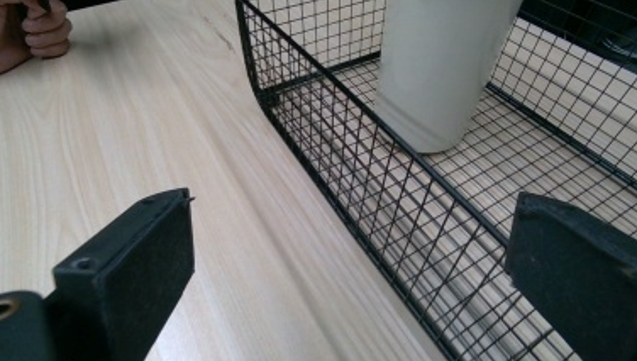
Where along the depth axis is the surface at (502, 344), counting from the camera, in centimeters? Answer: 20.8 cm
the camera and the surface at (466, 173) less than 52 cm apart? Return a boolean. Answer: true
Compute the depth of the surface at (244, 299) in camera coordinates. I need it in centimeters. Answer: 22.6 cm
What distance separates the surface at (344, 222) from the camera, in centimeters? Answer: 26.2 cm
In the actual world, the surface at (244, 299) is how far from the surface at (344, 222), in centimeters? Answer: 8.5 cm
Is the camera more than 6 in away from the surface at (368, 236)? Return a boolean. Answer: true
